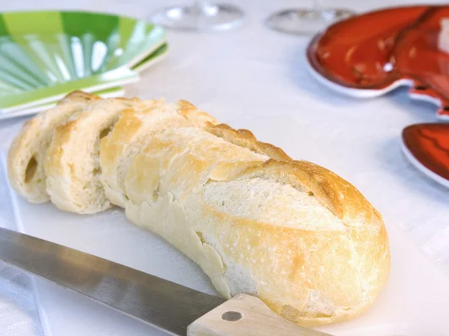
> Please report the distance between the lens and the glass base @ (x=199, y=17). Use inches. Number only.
33.3
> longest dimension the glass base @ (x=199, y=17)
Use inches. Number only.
3.3
